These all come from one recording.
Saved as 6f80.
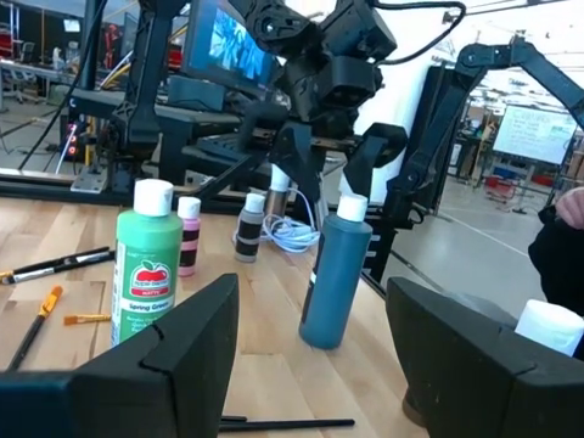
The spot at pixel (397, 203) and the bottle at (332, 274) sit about 23 inches from each other.
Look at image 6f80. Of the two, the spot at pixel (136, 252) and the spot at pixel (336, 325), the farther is the spot at pixel (336, 325).
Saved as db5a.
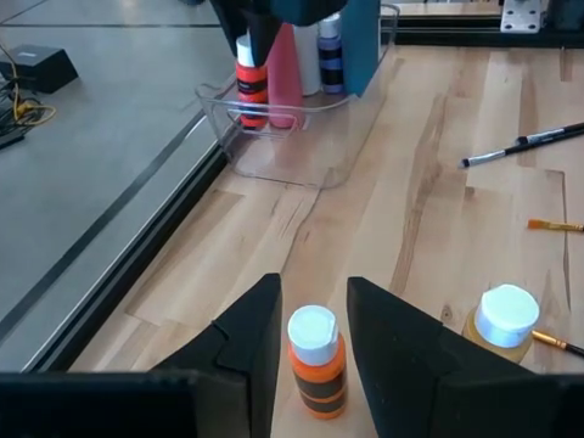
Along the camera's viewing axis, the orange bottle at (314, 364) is 9 inches out.
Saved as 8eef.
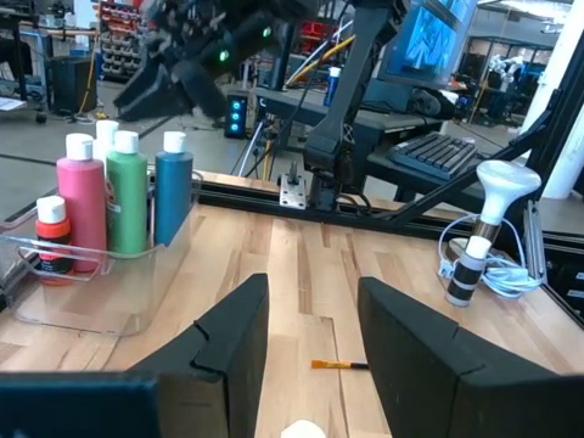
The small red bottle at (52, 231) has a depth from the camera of 17 inches.
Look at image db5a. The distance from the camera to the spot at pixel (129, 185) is 75 inches.
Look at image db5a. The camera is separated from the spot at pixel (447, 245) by 14 inches.
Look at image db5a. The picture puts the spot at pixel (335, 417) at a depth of 11 inches.
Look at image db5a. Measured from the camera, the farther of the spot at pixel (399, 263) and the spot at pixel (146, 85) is the spot at pixel (146, 85).
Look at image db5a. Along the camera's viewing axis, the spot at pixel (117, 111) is 96 inches out.
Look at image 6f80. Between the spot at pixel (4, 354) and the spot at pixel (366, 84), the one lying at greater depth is the spot at pixel (366, 84).
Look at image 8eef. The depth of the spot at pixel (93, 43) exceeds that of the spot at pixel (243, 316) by 159 inches.
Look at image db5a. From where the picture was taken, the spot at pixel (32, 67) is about 104 inches away.
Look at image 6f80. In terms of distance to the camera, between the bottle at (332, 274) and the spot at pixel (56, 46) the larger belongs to the spot at pixel (56, 46).
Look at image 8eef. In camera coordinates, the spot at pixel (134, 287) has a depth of 16 inches.
